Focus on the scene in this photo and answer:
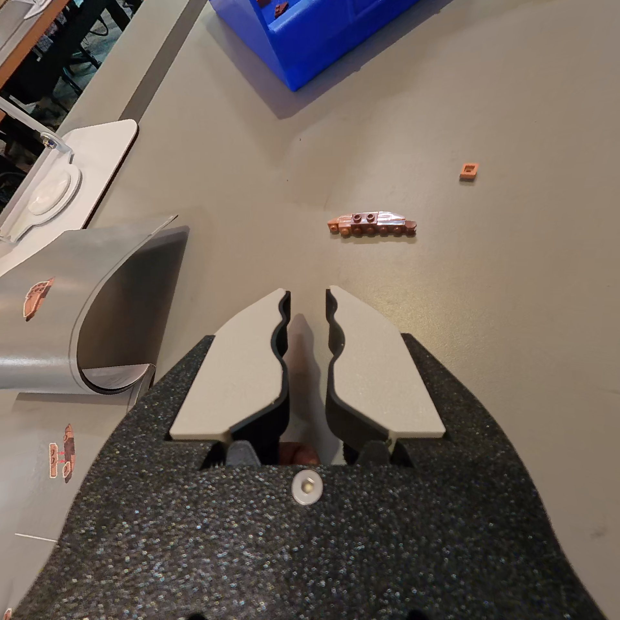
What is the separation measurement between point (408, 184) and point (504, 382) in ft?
0.418

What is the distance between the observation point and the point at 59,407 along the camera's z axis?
0.190m

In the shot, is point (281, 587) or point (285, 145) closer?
point (281, 587)

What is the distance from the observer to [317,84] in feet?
0.763

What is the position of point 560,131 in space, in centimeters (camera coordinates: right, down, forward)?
(14.3, -10.2, 14.9)

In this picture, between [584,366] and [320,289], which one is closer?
[584,366]

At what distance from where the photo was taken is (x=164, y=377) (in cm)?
7.8

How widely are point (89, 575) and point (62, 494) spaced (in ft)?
0.635

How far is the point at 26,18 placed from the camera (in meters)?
1.111

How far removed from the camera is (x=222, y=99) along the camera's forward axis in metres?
0.274

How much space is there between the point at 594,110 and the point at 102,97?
0.552 meters

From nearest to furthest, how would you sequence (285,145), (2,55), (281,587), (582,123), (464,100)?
(281,587), (582,123), (464,100), (285,145), (2,55)

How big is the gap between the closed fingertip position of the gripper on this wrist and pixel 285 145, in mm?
150

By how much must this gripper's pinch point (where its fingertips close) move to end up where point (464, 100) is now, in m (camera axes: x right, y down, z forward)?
(0.106, -0.133, 0.033)

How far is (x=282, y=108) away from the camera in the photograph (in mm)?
237

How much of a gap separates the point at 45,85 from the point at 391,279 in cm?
184.9

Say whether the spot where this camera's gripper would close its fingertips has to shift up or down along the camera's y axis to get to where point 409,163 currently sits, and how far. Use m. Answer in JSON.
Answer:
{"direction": "up", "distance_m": 0.089}

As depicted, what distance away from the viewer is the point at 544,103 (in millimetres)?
157

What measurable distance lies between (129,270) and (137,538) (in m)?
0.237

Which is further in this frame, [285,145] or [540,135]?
[285,145]

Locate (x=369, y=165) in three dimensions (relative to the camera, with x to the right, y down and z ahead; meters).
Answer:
(0.042, -0.103, 0.184)

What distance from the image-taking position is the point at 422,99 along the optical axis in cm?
18.9

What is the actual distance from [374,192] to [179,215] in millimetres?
171

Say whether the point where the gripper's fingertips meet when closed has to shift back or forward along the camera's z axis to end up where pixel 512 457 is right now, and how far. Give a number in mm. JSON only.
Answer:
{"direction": "back", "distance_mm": 86}

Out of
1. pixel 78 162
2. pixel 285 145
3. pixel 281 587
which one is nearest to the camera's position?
pixel 281 587

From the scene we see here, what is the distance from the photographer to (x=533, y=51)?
172mm

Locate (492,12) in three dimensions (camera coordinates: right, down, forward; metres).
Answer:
(0.137, -0.222, 0.194)
